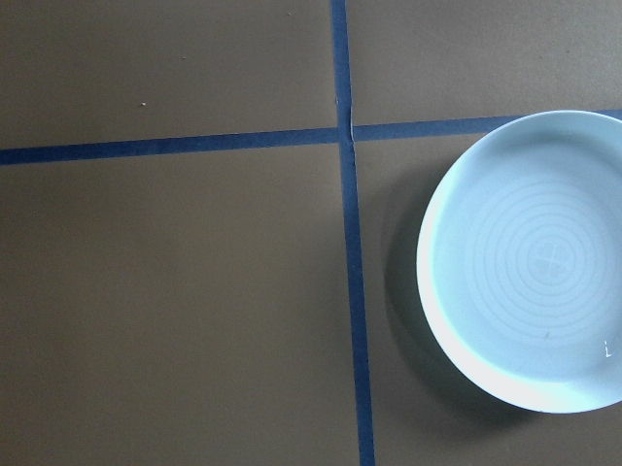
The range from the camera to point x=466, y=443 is 297 mm.
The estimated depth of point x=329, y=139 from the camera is 291 mm.
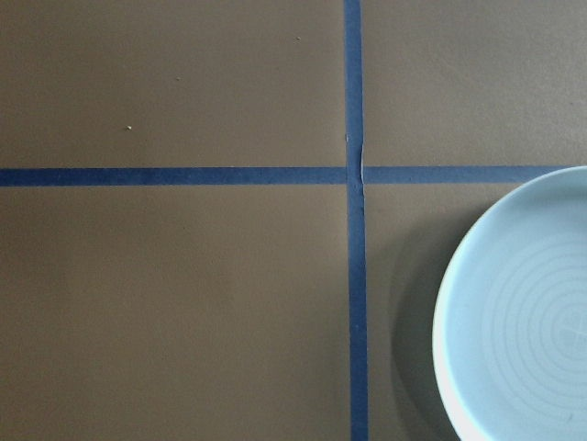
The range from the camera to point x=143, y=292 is 241 mm.
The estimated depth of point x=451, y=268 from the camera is 233 mm.
